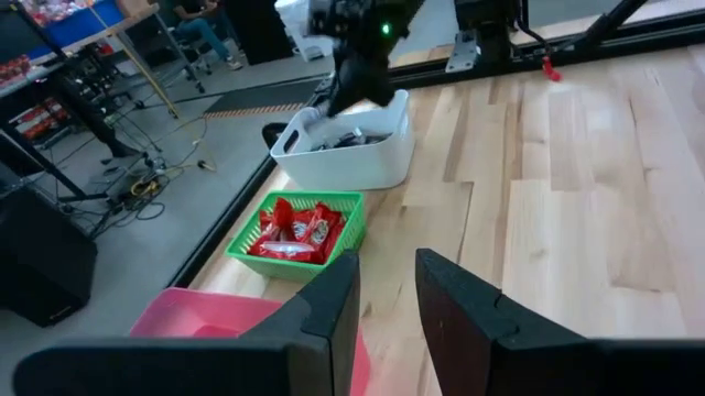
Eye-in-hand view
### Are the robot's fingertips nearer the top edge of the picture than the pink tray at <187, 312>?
Yes.

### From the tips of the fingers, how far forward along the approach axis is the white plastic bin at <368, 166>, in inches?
14.5 in.

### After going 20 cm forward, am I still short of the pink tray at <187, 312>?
Yes.

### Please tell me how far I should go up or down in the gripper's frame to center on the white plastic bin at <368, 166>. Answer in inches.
Down by 2.5 in.

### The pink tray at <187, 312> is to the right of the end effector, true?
No.

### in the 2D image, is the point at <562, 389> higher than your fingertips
No.

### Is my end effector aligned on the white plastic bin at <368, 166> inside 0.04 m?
No.

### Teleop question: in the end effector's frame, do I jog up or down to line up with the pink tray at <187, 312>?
Down.

